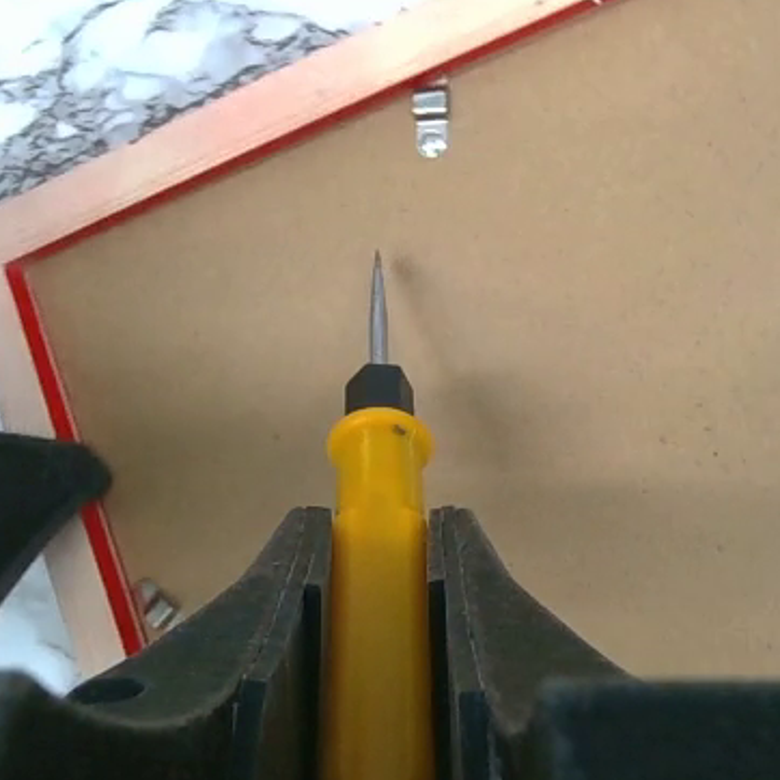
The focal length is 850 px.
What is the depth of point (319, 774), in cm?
10.2
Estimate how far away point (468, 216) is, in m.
0.206
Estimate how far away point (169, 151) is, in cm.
22.8
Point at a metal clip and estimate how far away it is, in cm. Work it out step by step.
Pixel: (429, 102)
Opposite edges: (430, 82), (430, 158)
Apparent size = 158 − 82 = 76 px
True size ≈ 2.0 cm
Distance = focal length × true size / apparent size = 850 × 2.0 / 76 = 22.4 cm
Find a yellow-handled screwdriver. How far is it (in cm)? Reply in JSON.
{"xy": [378, 669], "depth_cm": 10.8}
